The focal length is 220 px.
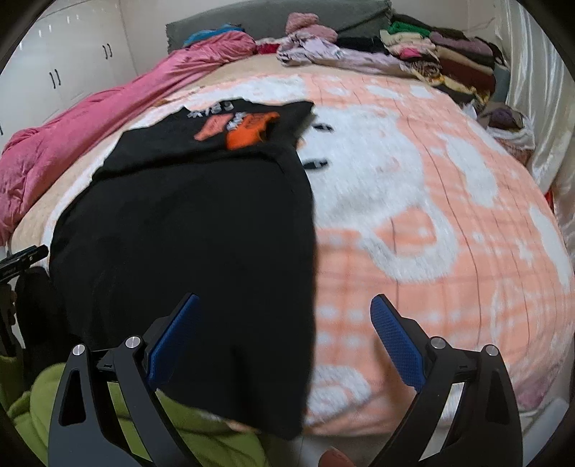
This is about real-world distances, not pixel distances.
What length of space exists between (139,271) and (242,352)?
119 mm

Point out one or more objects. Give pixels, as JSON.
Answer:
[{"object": "green cloth", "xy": [201, 431]}]

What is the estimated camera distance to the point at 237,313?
0.142 m

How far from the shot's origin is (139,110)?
0.609 metres

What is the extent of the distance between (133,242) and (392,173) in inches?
11.10

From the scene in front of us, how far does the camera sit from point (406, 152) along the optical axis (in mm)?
237

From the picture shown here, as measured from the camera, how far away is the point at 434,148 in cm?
24.4

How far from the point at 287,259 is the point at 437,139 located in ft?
1.036

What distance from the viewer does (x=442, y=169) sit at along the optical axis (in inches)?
8.51

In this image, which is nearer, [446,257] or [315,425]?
[315,425]

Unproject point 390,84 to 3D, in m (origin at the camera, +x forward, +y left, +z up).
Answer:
(0.502, -0.322, 0.467)

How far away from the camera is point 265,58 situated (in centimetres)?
103.6

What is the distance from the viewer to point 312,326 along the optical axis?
0.139 metres

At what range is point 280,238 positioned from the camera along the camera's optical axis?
0.547ft

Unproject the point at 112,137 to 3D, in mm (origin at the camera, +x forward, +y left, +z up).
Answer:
(482, 549, 315)

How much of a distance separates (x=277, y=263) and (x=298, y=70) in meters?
0.801

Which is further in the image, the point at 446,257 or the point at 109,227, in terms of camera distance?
the point at 109,227
